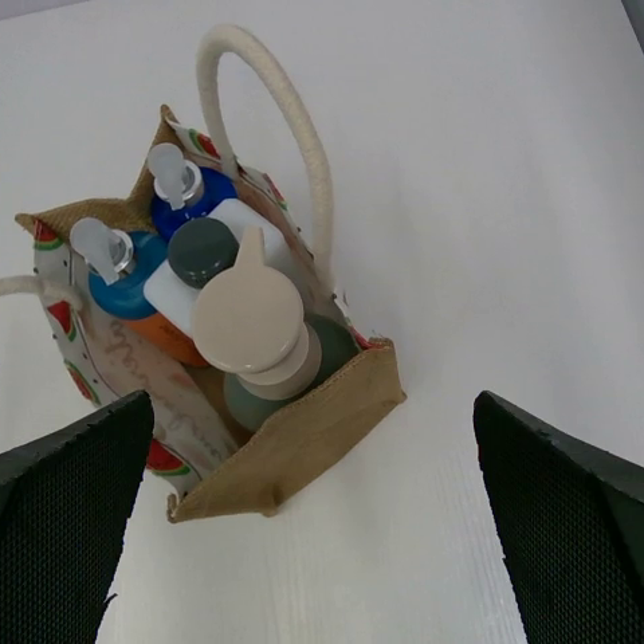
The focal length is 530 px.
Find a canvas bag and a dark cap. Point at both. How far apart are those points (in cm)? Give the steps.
Canvas bag: pixel (295, 450), depth ~ 30.3 cm
Dark cap: pixel (205, 252), depth ~ 26.0 cm
Offset in the image plane ~ 11.6 cm
Depth offset = 30.3 - 26.0 = 4.3 cm
Straight-line distance = sqrt(offset in the image plane**2 + depth offset**2) = sqrt(11.6**2 + 4.3**2) = 12.4 cm
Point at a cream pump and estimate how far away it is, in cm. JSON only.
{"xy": [250, 322], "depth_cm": 21.7}
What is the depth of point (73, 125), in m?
0.53
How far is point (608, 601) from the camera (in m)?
0.08
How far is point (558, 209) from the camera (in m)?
0.44
